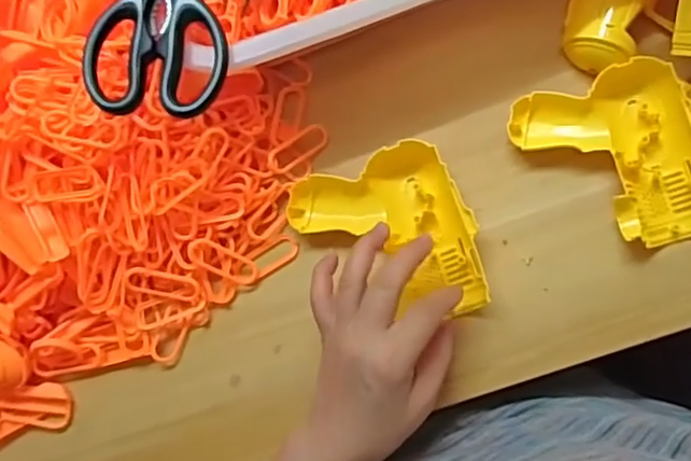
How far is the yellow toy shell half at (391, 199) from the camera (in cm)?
46.5
